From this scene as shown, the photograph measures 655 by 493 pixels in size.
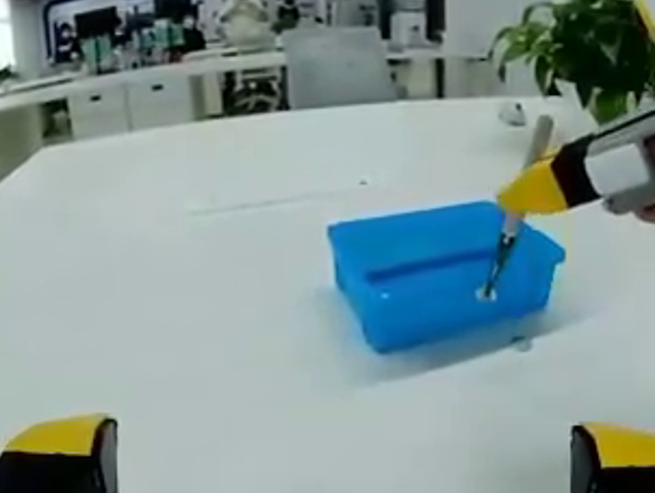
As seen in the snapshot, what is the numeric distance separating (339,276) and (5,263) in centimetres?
41.3

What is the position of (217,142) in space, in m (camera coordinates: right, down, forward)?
(-0.221, -0.205, 0.882)

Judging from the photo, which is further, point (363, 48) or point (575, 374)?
point (363, 48)

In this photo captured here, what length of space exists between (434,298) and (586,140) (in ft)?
0.492

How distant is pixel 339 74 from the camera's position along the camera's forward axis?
171.5cm

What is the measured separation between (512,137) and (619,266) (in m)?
0.486

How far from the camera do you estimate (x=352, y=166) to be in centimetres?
70.3

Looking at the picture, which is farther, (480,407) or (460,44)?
(460,44)

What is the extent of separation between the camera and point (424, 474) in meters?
0.230

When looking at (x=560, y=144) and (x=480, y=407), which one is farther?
(x=560, y=144)

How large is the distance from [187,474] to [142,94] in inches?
100.00

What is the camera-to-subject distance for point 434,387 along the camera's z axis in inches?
11.40

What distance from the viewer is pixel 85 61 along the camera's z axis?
4312mm

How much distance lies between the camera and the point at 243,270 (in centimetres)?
44.2

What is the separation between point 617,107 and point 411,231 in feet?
1.536

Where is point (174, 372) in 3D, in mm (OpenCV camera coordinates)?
(-112, 94, 315)

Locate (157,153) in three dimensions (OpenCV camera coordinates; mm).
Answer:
(-336, -177, 844)

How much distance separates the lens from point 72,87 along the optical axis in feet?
7.506

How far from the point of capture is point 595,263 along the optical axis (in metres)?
0.403

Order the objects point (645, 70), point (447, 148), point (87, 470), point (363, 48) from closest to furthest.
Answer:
1. point (87, 470)
2. point (645, 70)
3. point (447, 148)
4. point (363, 48)

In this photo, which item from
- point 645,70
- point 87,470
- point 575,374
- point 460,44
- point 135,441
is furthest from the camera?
point 460,44

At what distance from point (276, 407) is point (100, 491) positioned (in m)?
0.215

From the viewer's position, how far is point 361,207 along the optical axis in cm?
56.1
